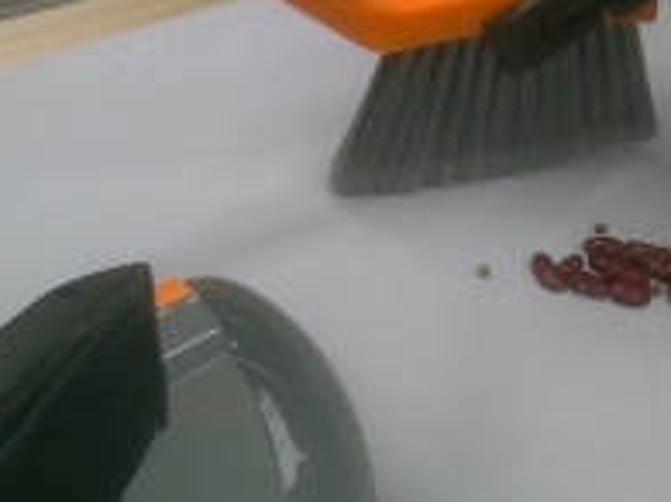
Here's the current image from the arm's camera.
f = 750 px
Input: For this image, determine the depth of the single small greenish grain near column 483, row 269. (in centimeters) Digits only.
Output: 26.0
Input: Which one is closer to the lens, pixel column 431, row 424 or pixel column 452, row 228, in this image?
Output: pixel column 431, row 424
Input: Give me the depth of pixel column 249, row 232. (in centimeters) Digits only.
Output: 27.7
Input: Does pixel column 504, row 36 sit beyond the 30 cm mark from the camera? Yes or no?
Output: no
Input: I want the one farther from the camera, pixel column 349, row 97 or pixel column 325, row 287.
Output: pixel column 349, row 97
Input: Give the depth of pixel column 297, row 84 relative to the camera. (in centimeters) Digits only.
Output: 36.3
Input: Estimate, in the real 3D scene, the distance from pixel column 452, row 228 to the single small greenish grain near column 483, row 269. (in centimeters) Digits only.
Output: 2.5
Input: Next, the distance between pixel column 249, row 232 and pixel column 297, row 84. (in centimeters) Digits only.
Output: 11.4
